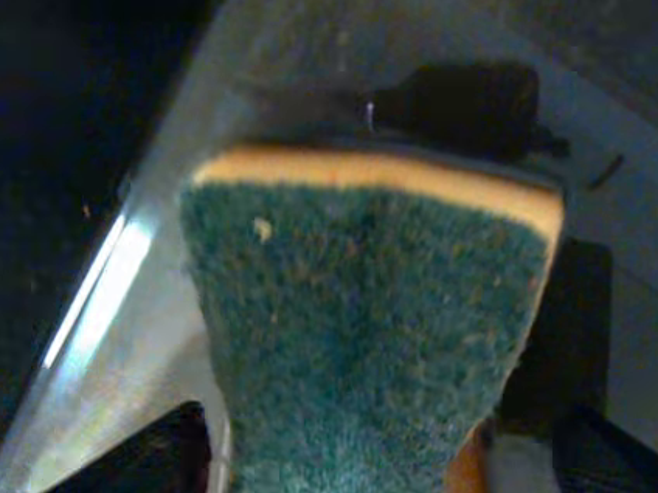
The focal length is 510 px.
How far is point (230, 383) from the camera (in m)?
0.077
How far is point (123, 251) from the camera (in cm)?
10.5
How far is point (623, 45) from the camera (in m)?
0.085
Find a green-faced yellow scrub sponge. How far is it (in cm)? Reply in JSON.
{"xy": [365, 344], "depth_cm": 7.2}
